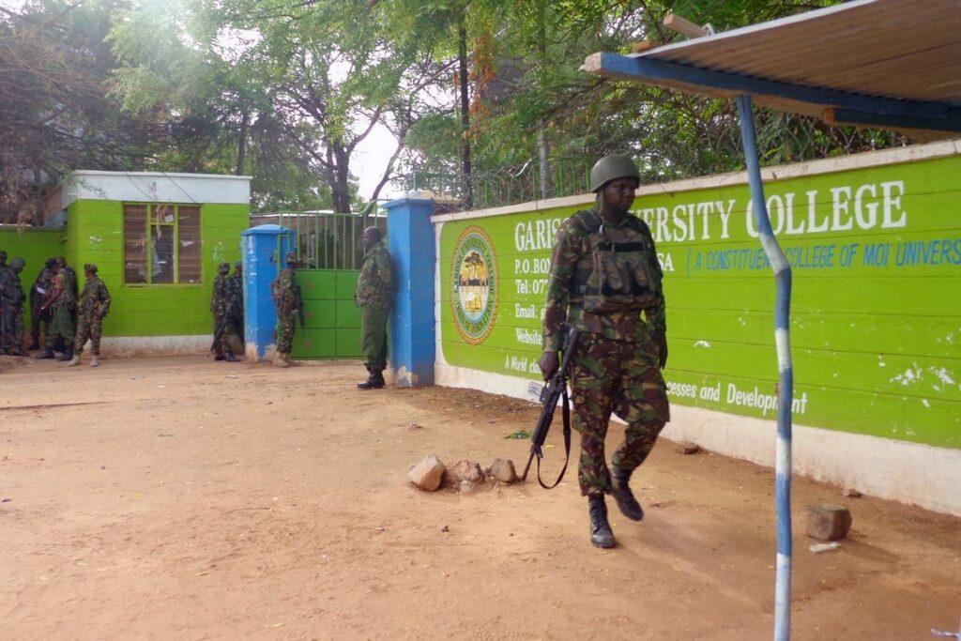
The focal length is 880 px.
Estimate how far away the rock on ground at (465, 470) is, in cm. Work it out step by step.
Opposite edges: (445, 475), (484, 471)
Actual size ≈ 23.3 cm
Apparent size = sqrt((484 - 445)^2 + (475 - 471)^2) = 39 px
Distance = focal length * actual size / apparent size = 880 * 23.3 / 39 = 525.7 cm
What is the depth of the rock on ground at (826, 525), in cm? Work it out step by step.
Opposite edges: (805, 523), (851, 523)
Actual size ≈ 21.1 cm
Apparent size = 851 - 805 = 46 px
Distance = focal length * actual size / apparent size = 880 * 21.1 / 46 = 403.7 cm
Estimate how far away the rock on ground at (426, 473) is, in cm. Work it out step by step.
Opposite edges: (407, 473), (444, 473)
Actual size ≈ 21.5 cm
Apparent size = 444 - 407 = 37 px
Distance = focal length * actual size / apparent size = 880 * 21.5 / 37 = 511.4 cm
